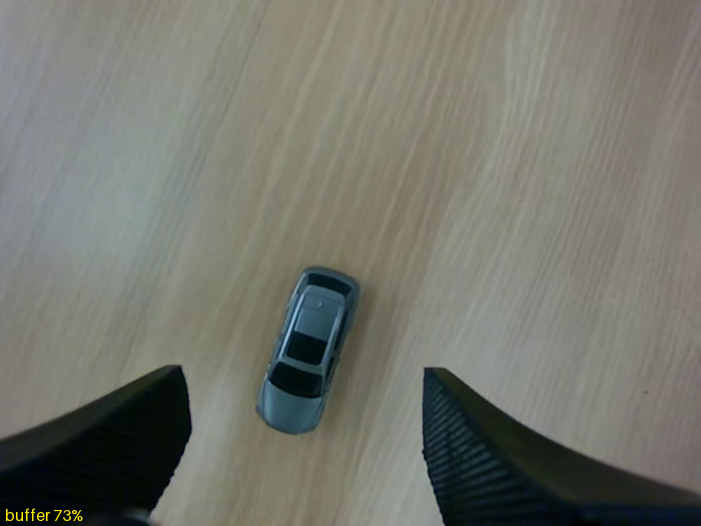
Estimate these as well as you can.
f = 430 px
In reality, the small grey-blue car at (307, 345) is 1.0 inches wide.
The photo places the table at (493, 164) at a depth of 7.6 inches.
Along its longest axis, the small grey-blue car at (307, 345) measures 2.6 inches.
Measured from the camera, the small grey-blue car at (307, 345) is 6.4 inches away.
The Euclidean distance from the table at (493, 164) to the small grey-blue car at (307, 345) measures 4.5 inches.
